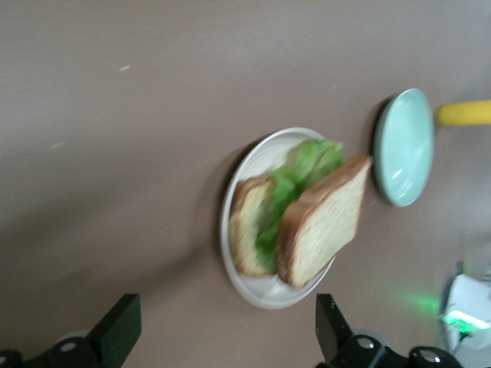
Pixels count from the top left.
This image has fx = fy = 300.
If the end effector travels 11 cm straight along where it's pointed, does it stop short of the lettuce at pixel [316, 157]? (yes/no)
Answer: Yes.
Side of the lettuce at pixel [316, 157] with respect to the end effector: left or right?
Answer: right
